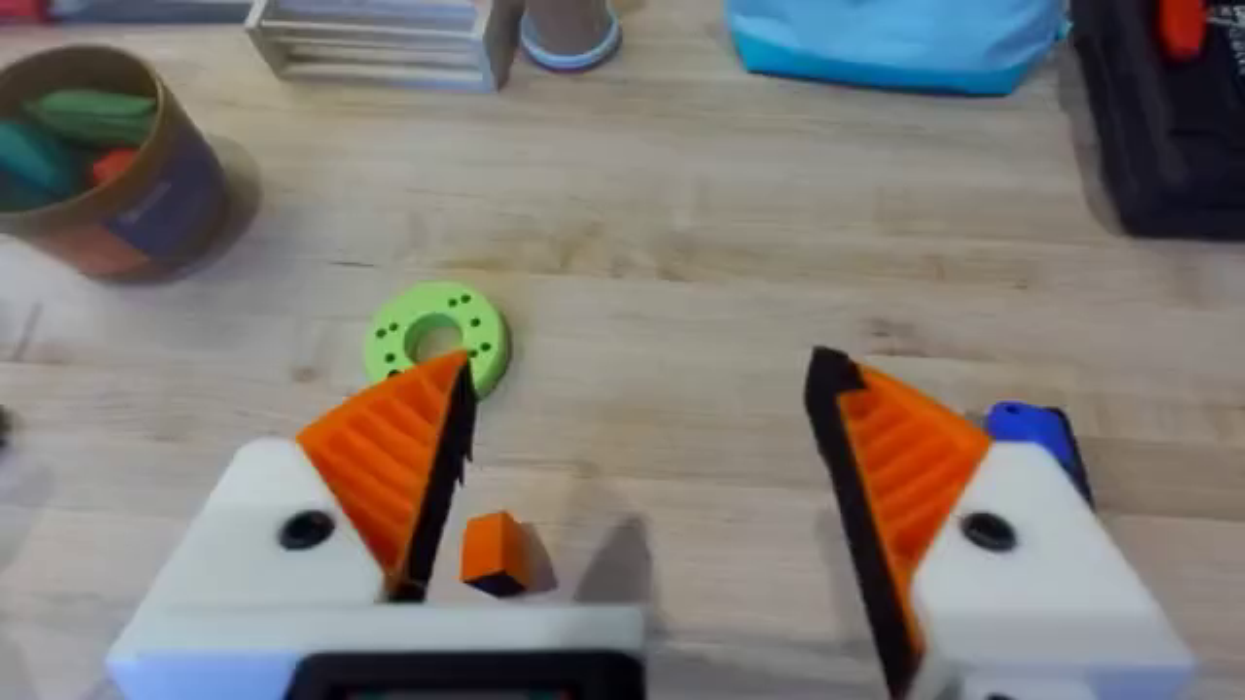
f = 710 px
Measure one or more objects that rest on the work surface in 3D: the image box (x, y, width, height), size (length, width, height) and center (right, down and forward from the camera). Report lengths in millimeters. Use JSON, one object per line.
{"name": "orange cube", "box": [461, 511, 70, 86], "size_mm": [40, 29, 53], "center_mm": [-68, 112, 389]}

